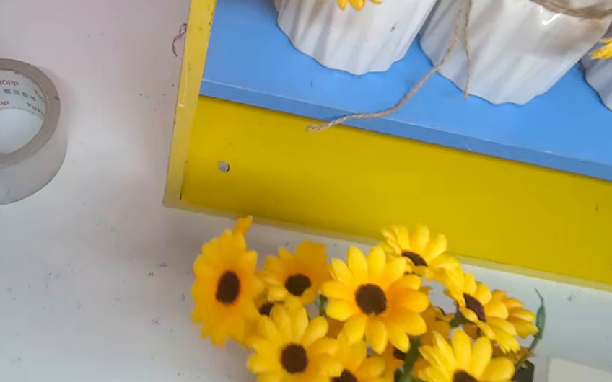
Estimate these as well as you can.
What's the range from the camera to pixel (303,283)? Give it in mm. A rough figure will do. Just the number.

214

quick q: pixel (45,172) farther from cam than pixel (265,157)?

No.

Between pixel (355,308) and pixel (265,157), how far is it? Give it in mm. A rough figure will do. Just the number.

231

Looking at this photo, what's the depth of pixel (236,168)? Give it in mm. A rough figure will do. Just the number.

396

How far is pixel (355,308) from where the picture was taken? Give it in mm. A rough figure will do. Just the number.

197

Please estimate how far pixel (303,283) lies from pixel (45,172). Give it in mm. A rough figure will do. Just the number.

231

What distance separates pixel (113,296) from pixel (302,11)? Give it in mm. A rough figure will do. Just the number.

218

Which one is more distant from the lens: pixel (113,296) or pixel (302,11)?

pixel (113,296)

